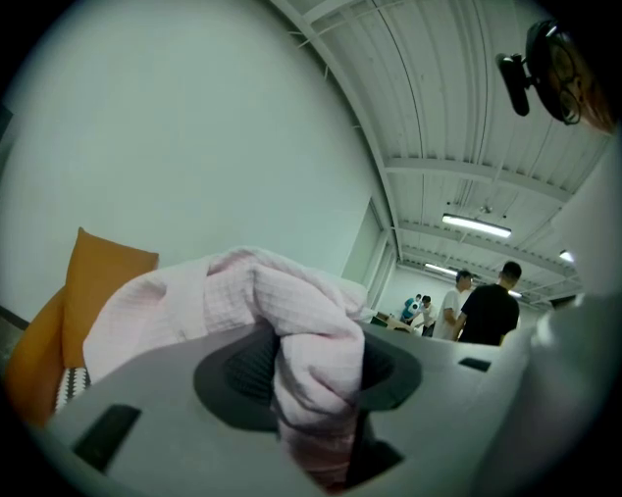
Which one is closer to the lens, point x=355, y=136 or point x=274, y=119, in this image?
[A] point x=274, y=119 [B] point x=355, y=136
A
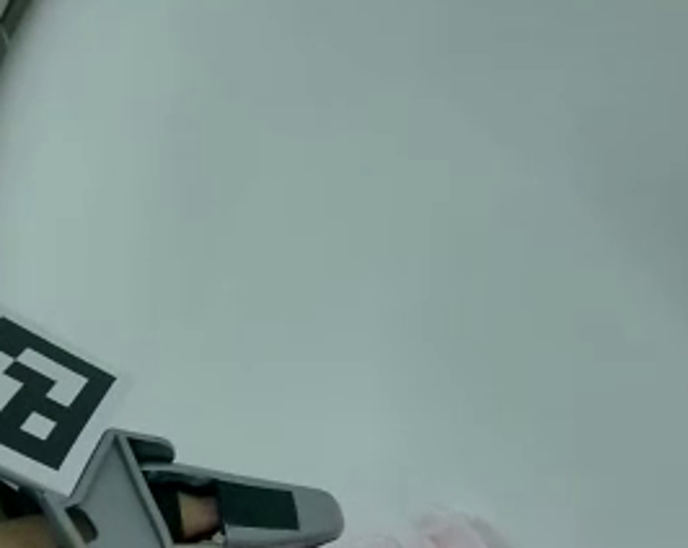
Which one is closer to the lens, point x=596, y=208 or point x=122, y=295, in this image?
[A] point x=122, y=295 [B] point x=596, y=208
B
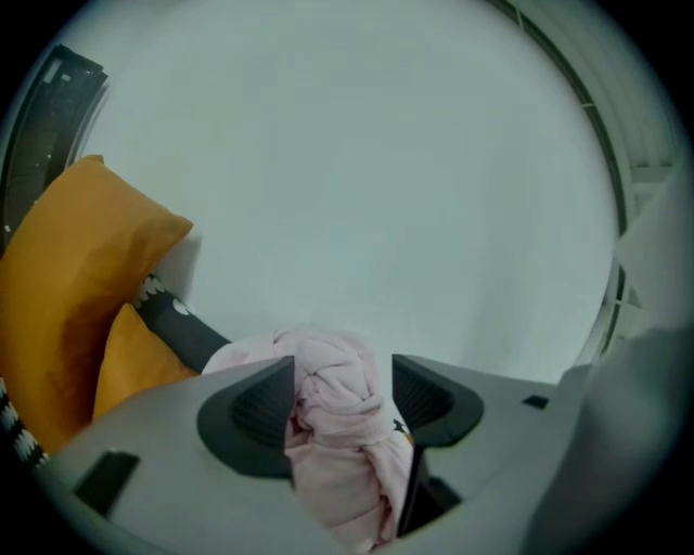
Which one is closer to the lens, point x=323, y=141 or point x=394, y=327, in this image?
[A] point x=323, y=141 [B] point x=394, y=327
A
